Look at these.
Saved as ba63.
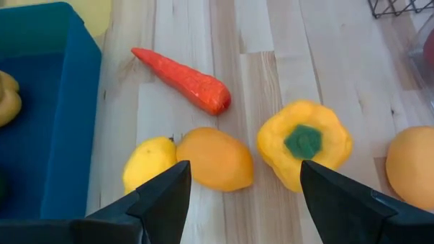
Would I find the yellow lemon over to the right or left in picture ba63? left
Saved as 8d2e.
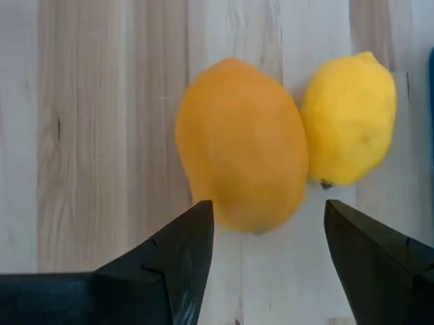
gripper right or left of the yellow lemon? left
